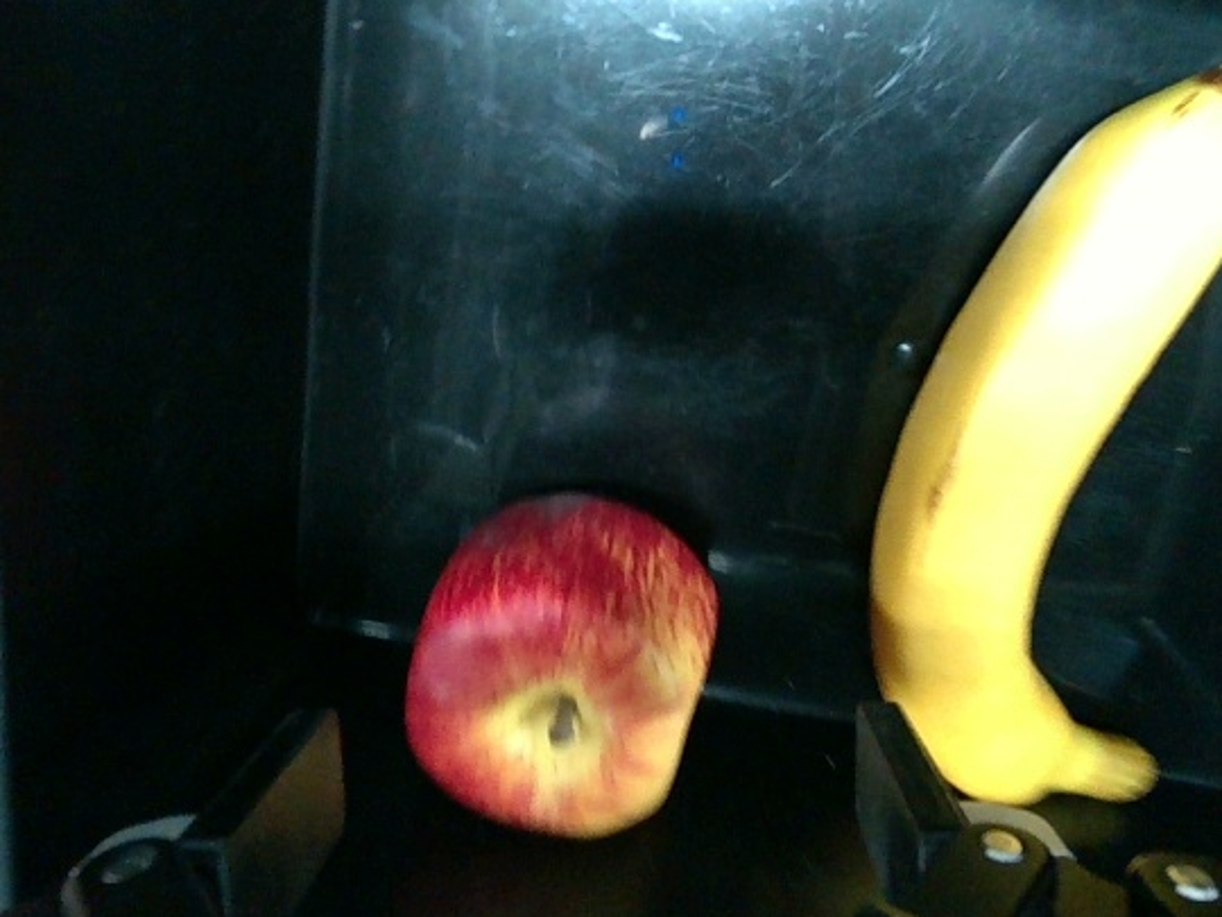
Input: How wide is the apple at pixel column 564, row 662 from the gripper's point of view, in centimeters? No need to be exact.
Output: Just about 6 centimeters.
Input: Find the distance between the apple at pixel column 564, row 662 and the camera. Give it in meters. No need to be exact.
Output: The apple at pixel column 564, row 662 sits about 0.18 meters away.
